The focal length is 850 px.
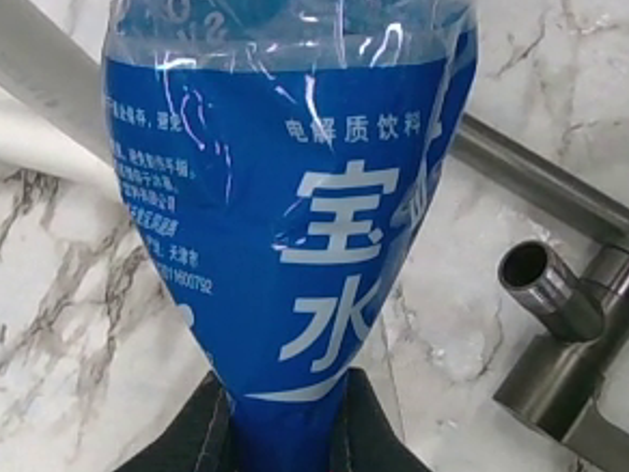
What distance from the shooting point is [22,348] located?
0.38m

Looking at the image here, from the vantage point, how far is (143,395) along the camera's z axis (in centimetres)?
36.0

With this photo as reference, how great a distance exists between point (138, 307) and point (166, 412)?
1.92 inches

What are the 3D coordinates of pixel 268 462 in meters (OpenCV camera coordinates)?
(-0.006, 0.031, 0.115)

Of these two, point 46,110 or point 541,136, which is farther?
point 541,136

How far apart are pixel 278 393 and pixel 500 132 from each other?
0.834 feet

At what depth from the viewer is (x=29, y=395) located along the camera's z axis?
1.234 ft

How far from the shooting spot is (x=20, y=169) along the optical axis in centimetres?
41.0

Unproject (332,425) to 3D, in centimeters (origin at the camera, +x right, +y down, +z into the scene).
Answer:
(0.3, 2.6, 11.5)

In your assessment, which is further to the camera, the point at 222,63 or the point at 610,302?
the point at 610,302

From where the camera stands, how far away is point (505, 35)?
1.171 feet

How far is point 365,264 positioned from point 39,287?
1.026 feet

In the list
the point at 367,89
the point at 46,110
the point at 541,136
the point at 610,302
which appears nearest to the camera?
the point at 367,89

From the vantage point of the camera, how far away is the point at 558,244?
327 millimetres

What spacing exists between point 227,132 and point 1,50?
0.521 feet

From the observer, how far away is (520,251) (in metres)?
0.28

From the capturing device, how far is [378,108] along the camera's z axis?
9.9cm

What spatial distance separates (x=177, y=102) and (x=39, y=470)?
30.4 cm

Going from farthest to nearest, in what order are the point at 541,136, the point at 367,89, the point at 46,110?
the point at 541,136, the point at 46,110, the point at 367,89

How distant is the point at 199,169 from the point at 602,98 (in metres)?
0.27

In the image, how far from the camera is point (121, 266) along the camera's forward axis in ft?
1.25

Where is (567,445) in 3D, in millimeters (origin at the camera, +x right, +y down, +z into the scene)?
(87, 72, 285)
